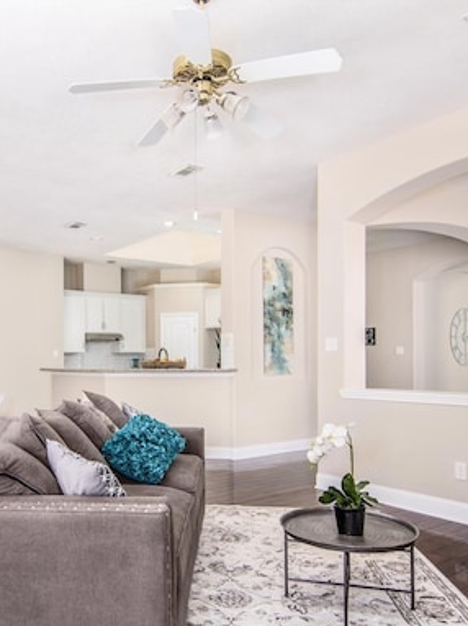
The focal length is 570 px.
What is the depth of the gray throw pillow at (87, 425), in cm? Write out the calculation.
Endpoints: (63, 401), (106, 441)
Real size: about 33.3 cm
Size in pixels = sqrt((106 - 63)^2 + (441 - 401)^2) = 59 px
Depth = focal length * real size / size in pixels = 570 * 33.3 / 59 = 321.7 cm
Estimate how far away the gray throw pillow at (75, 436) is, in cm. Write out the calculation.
Endpoints: (48, 410), (96, 461)
Real size: about 35.4 cm
Size in pixels = sqrt((96 - 48)^2 + (461 - 410)^2) = 70 px
Depth = focal length * real size / size in pixels = 570 * 35.4 / 70 = 288.3 cm
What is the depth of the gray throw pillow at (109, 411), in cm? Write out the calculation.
Endpoints: (84, 390), (123, 425)
Real size: about 34.8 cm
Size in pixels = sqrt((123 - 84)^2 + (425 - 390)^2) = 52 px
Depth = focal length * real size / size in pixels = 570 * 34.8 / 52 = 381.5 cm
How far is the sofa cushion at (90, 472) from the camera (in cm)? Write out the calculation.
Endpoints: (46, 456), (125, 494)
Real size: about 33.5 cm
Size in pixels = sqrt((125 - 46)^2 + (494 - 456)^2) = 88 px
Depth = focal length * real size / size in pixels = 570 * 33.5 / 88 = 217.0 cm
